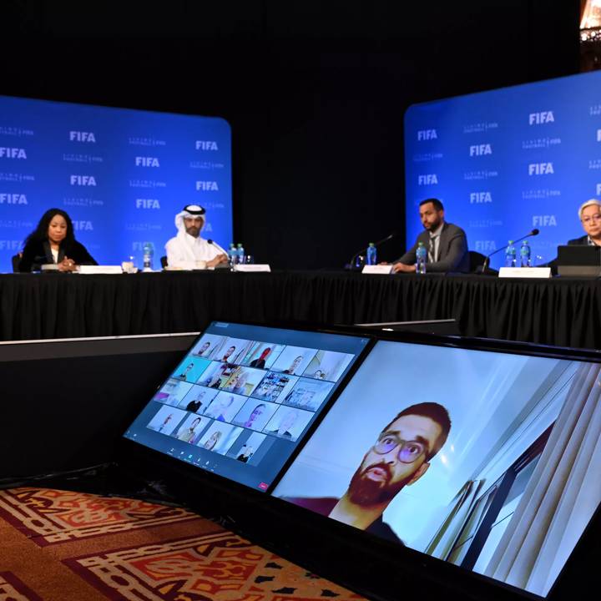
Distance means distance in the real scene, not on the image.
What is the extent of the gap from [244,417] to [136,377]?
62 centimetres

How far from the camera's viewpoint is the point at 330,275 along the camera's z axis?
18.4 feet

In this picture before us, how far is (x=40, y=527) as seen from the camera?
6.61 ft

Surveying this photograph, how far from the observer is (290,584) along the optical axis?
5.35 feet

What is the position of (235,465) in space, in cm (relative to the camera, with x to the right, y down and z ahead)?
(-15, 37, 190)

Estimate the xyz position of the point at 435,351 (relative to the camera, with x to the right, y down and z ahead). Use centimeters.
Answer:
(27, 10, 168)

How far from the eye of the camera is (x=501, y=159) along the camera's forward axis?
745cm

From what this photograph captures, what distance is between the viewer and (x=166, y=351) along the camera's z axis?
253 centimetres

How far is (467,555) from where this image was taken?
1315mm

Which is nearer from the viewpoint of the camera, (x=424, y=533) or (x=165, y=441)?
(x=424, y=533)

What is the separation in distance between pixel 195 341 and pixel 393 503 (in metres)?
1.11

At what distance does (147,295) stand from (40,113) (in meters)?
3.01

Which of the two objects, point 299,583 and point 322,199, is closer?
point 299,583

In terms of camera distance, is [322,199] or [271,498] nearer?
[271,498]

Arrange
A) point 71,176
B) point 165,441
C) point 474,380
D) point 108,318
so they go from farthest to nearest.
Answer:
1. point 71,176
2. point 108,318
3. point 165,441
4. point 474,380

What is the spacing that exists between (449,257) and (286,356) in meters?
4.32

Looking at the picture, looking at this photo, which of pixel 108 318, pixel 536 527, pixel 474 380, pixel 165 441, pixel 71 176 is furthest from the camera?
pixel 71 176

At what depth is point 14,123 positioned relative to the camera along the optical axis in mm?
7430

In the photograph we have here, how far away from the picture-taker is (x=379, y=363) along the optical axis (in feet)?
5.88

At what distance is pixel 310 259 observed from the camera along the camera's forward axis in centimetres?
852

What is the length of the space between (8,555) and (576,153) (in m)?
6.06

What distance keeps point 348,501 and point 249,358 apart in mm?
664

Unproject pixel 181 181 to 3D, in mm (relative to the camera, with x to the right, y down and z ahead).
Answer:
(-1183, -1183, 8336)
